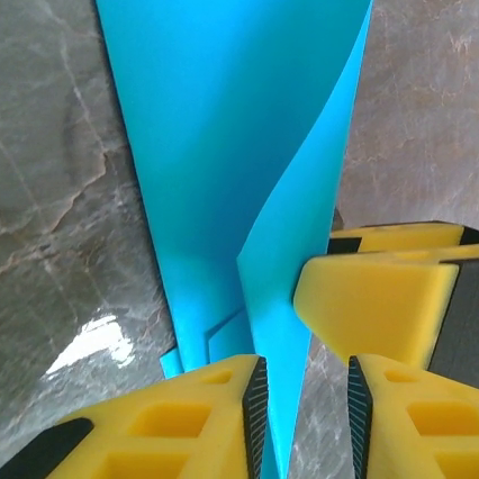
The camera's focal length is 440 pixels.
would 90 millimeters of forward travel leave the gripper short of the cyan-blue paper sheet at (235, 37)
Write 1 for yes and 0 for no.
Answer: 0
If I want the jaws centered on the cyan-blue paper sheet vertically in the wrist view, how far up or down do I go? [millimeters]
Answer: 63 up
